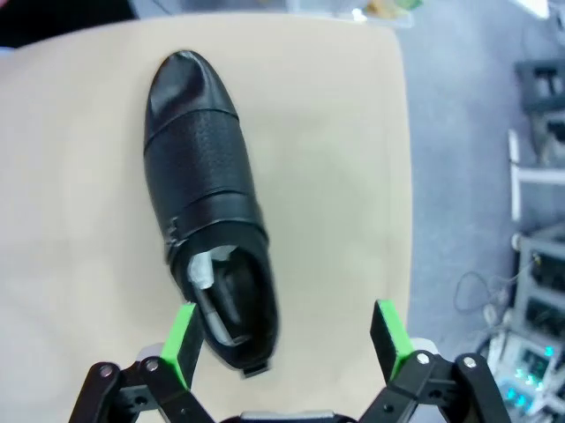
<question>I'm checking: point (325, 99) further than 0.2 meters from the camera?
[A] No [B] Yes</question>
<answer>B</answer>
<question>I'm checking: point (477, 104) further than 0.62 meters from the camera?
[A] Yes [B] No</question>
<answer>A</answer>
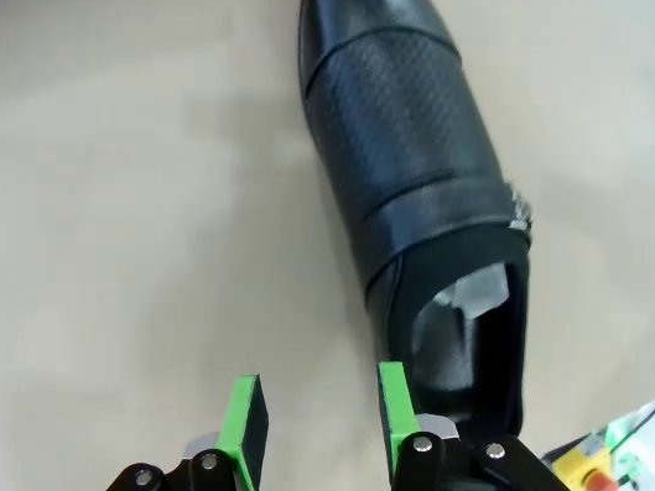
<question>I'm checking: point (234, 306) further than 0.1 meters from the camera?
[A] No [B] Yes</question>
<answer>B</answer>
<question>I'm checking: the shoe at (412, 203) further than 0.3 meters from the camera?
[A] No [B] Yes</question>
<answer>A</answer>
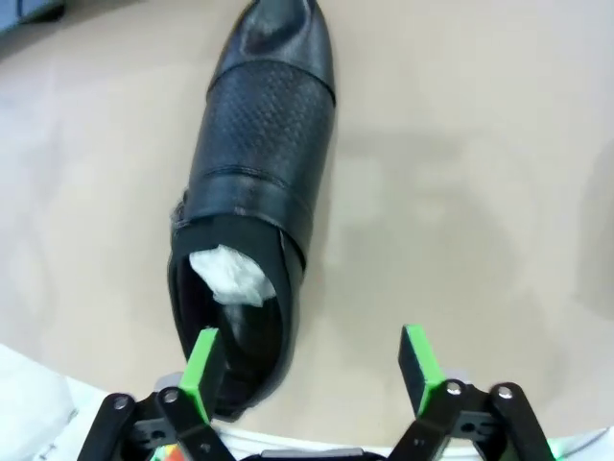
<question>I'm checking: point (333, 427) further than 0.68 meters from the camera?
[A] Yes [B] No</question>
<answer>B</answer>
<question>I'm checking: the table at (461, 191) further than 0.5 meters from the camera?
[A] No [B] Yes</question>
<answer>A</answer>
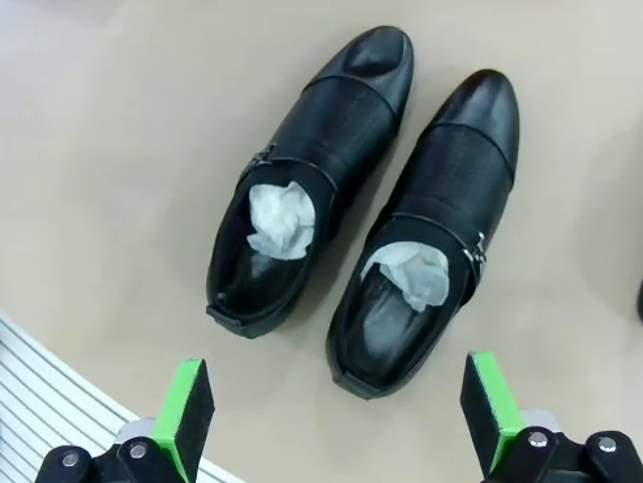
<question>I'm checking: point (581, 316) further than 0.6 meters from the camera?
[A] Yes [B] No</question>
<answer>B</answer>
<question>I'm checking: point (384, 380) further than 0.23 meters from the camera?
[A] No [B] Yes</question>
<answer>B</answer>
